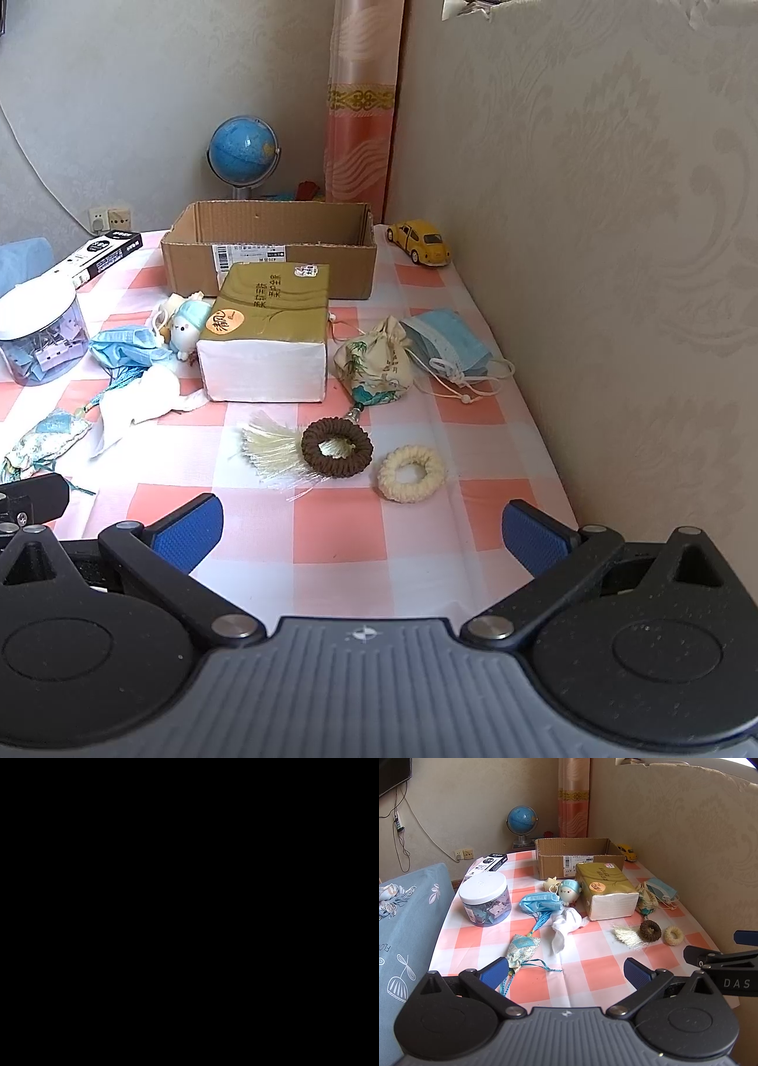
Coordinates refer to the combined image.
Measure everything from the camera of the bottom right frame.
Operator: Estimate how far the white sock @ <565, 925> lies from the open brown cardboard box @ <581, 859> in the physical scene. Measure in centimetres. Answer in JSON.
Robot: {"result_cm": 21.0}
Operator: Is the round soft toy @ <569, 891> or is the open brown cardboard box @ <581, 859> the farther one from the camera? Answer in JSON.
Robot: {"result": "open brown cardboard box"}
Operator: Quick check: width of the crinkled blue mask @ <540, 903> (centimetres)? Answer in JSON.
Robot: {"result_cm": 3.8}
Operator: Is it the crinkled blue mask @ <540, 903> or the checked tablecloth @ <592, 971> that's closer to the camera? Answer in JSON.
Robot: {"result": "checked tablecloth"}
Operator: Need the crinkled blue mask @ <540, 903>'s length. Measure in centimetres. Answer in JSON.
Robot: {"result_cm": 8.0}
